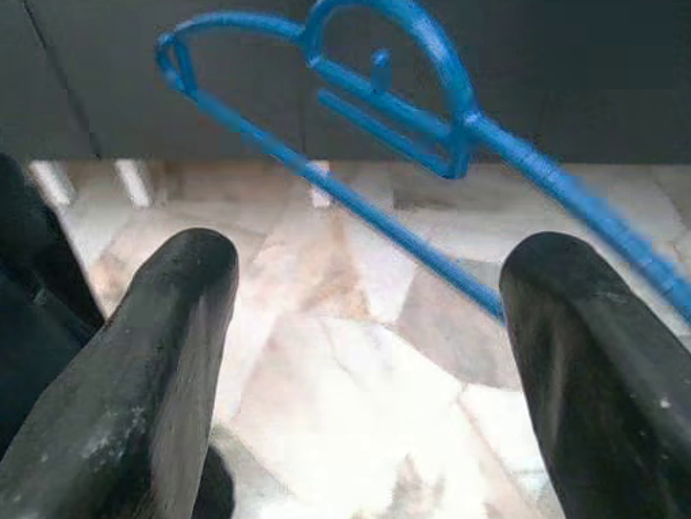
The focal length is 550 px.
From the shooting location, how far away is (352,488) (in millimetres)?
772

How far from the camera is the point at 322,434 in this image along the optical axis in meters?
0.824

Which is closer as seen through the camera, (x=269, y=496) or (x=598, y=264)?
(x=598, y=264)

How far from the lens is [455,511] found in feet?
2.441

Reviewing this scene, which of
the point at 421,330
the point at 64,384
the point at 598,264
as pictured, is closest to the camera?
the point at 64,384

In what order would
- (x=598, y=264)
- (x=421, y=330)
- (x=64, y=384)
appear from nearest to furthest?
1. (x=64, y=384)
2. (x=598, y=264)
3. (x=421, y=330)

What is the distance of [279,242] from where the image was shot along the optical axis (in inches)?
41.83

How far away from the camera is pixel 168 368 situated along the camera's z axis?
0.063 m

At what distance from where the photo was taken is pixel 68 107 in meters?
0.849

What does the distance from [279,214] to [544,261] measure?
1.039 m

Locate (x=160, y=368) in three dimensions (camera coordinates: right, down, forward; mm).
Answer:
(-21, 12, 62)

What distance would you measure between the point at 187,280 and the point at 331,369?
82.9 cm

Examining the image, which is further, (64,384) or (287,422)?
(287,422)

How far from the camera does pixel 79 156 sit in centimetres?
92.2

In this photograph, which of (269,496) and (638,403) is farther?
(269,496)

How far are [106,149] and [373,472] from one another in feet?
2.201

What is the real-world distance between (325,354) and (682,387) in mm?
859

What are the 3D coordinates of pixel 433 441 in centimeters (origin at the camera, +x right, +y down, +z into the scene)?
(12.6, 26.3, 80.6)

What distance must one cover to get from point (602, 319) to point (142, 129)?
90.4 centimetres

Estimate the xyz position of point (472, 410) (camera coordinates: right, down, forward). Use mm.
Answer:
(189, 225, 832)

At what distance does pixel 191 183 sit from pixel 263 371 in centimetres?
50.0

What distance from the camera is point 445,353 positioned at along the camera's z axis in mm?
894

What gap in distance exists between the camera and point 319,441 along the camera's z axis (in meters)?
0.816
